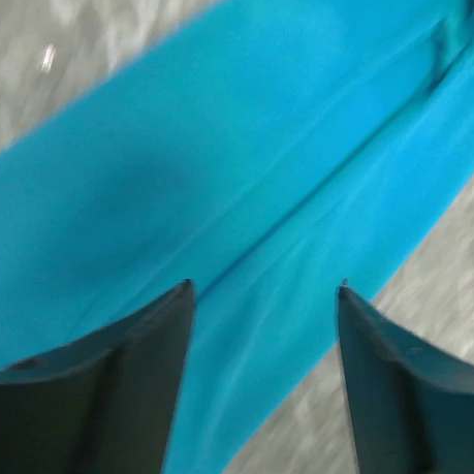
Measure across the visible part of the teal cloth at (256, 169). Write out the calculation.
Actual size ≈ 23.7 cm
Edge pixels: (133, 64), (385, 279)
Size in pixels = sqrt((385 - 133)^2 + (279 - 64)^2) = 331 px
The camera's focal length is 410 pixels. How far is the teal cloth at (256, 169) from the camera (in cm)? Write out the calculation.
Depth = focal length * actual size / size in pixels = 410 * 23.7 / 331 = 29.4 cm
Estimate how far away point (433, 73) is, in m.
0.334
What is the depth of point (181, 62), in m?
0.230
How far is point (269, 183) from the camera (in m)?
0.268
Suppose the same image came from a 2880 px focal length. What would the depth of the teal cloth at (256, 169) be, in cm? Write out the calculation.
Depth = focal length * actual size / size in pixels = 2880 * 23.7 / 331 = 206.2 cm
